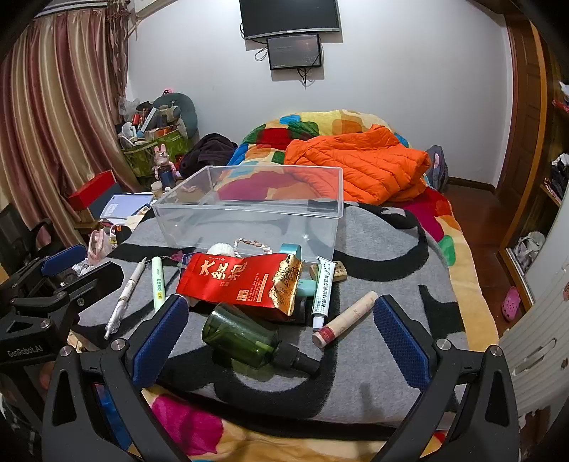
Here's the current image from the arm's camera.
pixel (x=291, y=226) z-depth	24 cm
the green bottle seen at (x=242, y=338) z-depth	15 cm
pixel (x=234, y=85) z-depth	151 cm
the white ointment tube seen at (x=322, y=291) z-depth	21 cm
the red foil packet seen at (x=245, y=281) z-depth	19 cm
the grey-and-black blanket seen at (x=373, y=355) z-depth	16 cm
